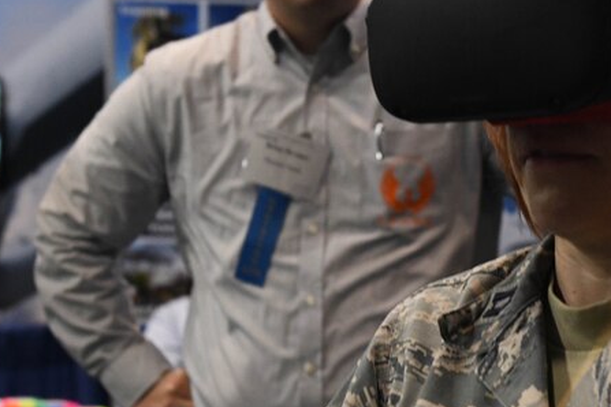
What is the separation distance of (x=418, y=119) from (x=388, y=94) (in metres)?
0.03

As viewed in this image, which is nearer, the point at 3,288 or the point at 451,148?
the point at 451,148

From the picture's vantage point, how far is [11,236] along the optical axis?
9.51 metres

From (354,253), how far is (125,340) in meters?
0.54

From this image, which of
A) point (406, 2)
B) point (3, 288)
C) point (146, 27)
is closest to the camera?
point (406, 2)

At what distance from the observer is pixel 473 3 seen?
97 cm

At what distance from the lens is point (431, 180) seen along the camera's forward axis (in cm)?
247

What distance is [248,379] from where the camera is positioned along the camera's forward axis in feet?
8.05

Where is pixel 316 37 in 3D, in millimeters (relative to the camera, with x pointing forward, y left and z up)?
(2543, -19, 268)

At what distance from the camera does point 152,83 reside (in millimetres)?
2618

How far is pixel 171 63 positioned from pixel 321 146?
1.01 ft

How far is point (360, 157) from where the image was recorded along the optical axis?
2.49m

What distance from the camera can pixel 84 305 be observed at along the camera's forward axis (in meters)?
2.78

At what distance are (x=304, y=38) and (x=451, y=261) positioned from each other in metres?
0.43

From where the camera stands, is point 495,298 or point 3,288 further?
point 3,288

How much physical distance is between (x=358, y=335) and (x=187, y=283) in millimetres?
4001

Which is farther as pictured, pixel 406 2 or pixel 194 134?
pixel 194 134

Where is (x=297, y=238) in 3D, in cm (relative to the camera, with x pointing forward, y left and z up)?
(248, 1, -6)

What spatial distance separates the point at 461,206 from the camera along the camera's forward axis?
2478 millimetres

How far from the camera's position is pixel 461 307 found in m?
1.12

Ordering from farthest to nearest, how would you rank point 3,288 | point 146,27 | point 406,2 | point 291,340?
1. point 3,288
2. point 146,27
3. point 291,340
4. point 406,2

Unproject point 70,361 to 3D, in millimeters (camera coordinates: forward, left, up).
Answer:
(7885, 1174, -795)

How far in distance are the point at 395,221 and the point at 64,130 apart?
7098 mm
